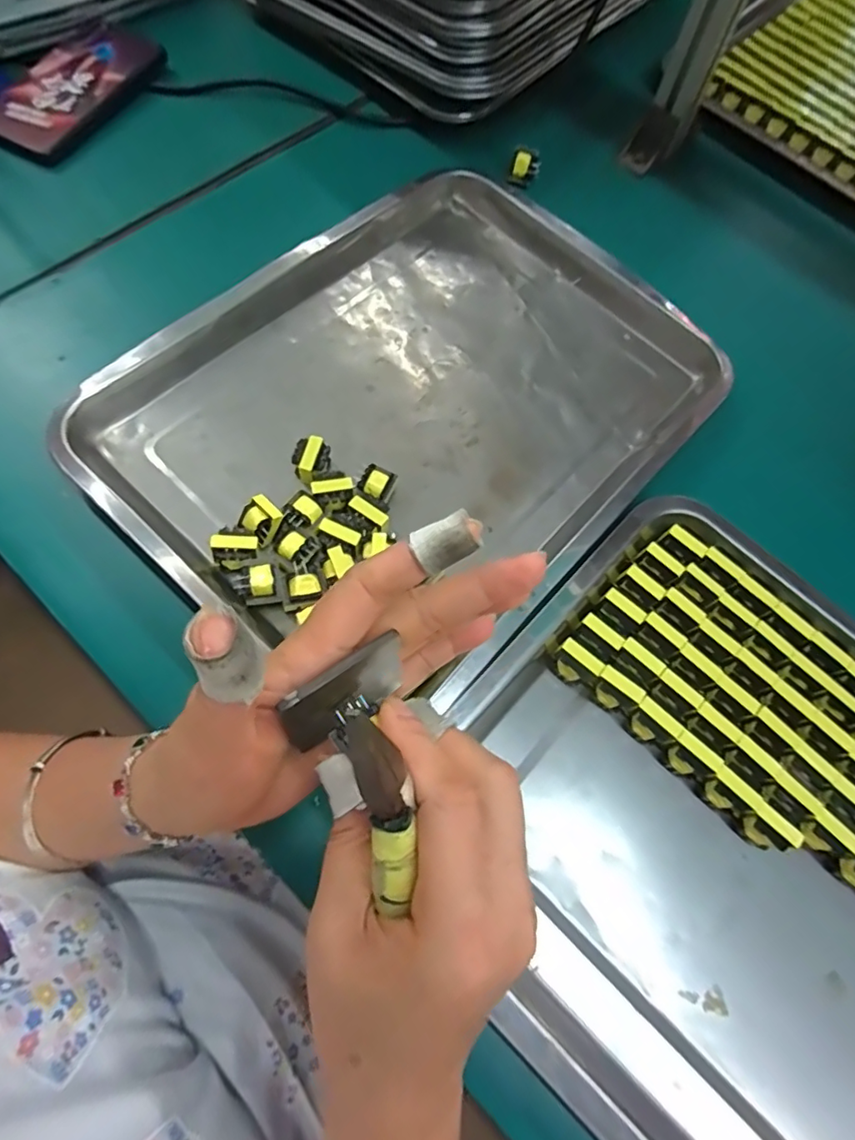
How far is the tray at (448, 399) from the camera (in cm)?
36.7
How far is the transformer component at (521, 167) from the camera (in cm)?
44.7
